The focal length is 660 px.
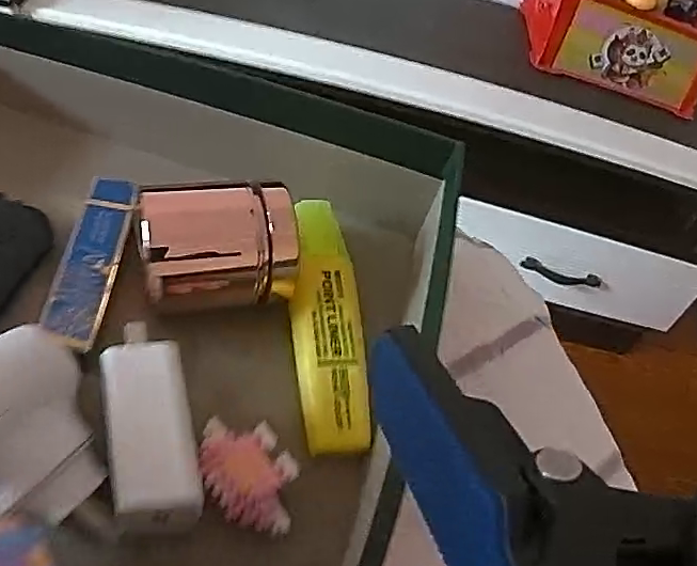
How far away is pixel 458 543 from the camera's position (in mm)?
88

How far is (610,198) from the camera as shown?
3.342 ft

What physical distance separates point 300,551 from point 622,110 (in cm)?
98.2

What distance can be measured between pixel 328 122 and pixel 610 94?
0.912m

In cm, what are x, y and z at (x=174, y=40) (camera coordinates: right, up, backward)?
(-23.5, 33.7, -84.8)

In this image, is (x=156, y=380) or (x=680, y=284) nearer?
(x=156, y=380)

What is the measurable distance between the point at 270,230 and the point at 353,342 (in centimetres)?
5.0

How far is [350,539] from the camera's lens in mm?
204

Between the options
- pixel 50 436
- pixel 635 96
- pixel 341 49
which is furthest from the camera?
pixel 635 96

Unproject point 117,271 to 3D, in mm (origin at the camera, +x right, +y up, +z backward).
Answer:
(-86, 3, -236)

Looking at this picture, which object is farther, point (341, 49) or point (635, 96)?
point (635, 96)

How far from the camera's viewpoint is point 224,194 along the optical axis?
0.737ft

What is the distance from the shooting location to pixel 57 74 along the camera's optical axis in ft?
0.844

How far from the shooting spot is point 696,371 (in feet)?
4.110

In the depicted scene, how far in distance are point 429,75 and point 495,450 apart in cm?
89.1

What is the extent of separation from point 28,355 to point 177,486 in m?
0.055

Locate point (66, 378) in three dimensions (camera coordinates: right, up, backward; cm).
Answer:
(-7.7, -2.9, -17.2)

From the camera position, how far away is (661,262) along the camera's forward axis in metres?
1.041

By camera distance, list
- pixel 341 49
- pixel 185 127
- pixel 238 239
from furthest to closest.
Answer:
pixel 341 49 → pixel 185 127 → pixel 238 239

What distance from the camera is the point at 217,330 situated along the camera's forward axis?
0.785 ft

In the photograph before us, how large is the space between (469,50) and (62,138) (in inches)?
32.98

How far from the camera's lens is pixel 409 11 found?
1021 millimetres
